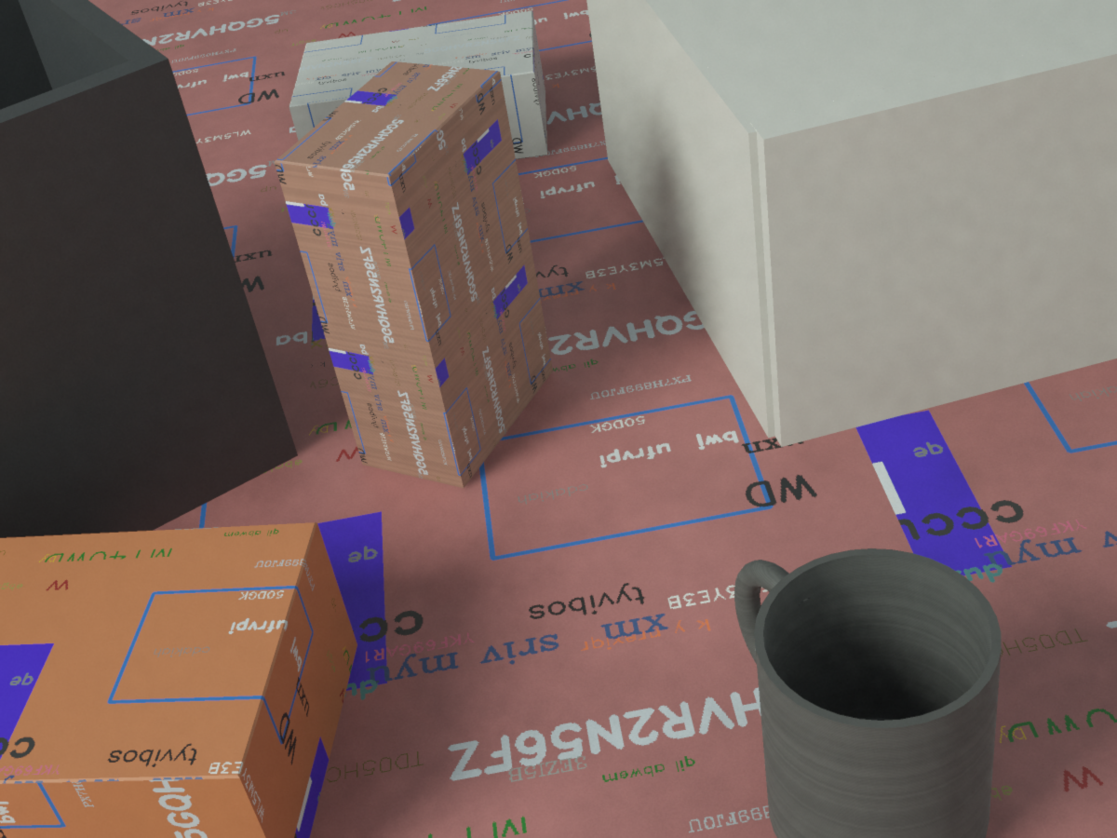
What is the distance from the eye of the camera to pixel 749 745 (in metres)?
0.567

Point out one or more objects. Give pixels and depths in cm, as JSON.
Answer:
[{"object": "box", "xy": [421, 266], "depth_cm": 63.9}]

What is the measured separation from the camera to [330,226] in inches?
25.14

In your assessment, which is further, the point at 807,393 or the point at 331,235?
the point at 807,393

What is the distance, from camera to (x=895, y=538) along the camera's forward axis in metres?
0.644

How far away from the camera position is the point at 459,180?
25.77 inches

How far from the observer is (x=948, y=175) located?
0.632m

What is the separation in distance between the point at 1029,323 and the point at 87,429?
445 millimetres

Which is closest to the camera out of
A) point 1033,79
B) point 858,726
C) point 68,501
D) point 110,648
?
point 858,726

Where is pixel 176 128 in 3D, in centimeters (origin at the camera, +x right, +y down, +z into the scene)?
(-16.5, -12.6, 63.1)

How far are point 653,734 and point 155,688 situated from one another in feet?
0.630

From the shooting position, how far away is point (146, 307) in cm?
66.2

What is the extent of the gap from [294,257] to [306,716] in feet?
1.344

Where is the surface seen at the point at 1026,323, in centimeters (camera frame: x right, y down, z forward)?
(22.2, -4.5, 69.3)

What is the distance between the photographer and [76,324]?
646 mm

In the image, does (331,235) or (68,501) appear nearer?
(331,235)

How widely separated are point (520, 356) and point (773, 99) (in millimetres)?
189

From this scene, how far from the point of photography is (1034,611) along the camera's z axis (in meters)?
0.600
